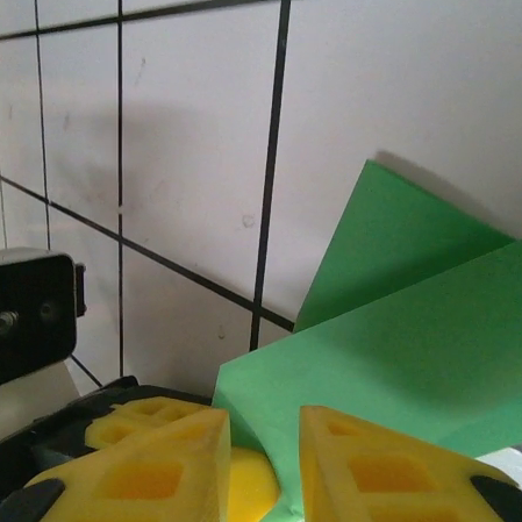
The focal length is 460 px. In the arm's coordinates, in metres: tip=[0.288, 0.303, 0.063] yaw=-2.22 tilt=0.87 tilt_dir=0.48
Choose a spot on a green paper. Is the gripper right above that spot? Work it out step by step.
Green paper: pixel (433, 355)
Where the gripper would land: (350, 389)
Gap right in the picture ≈ 0.020 m
Gap up in the picture ≈ 0.012 m
Picture right, in the arm's axes = (cos(yaw), sin(yaw)) = (cos(-2.22), sin(-2.22)) = (-0.605, -0.797)
Picture up, in the arm's axes = (-sin(yaw), cos(yaw)) = (0.797, -0.605)
Move = gap right × picture right + gap up × picture up = 0.020 × (-0.605, -0.797) + 0.012 × (0.797, -0.605) = (-0.003, -0.023) m
New position = tip + move = (0.288, 0.303) + (-0.003, -0.023) = (0.285, 0.280) m
Length of the move = √((-0.003)² + (-0.023)²) = 0.023 m
Lined up (within 0.02 m)? 0.023 ≥ 0.02, so no
